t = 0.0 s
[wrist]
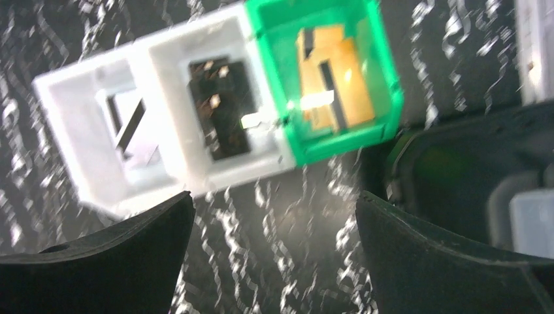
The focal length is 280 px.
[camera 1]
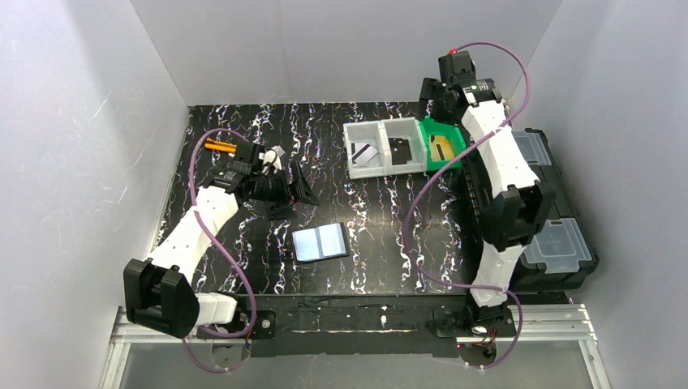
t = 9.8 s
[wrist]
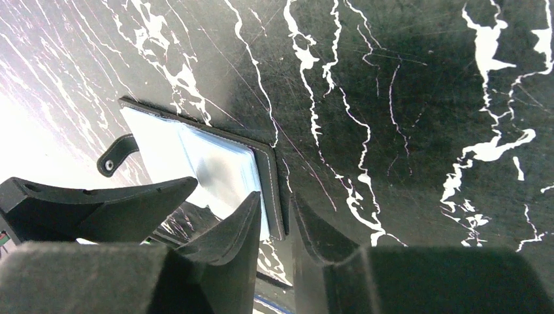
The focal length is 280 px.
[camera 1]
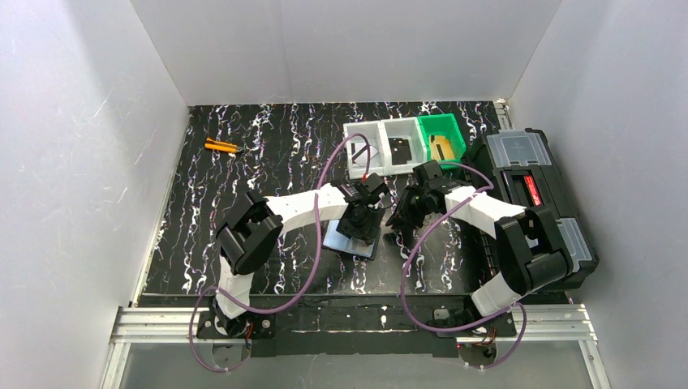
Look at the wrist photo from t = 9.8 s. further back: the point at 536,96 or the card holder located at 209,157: The card holder located at 209,157
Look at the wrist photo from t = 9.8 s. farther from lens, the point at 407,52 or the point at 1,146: The point at 1,146
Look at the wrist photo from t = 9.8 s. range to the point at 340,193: 16.8 centimetres
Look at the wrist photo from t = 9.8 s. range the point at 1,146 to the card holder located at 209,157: 63.6 centimetres
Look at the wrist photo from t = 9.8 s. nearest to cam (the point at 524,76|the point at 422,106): The point at 524,76
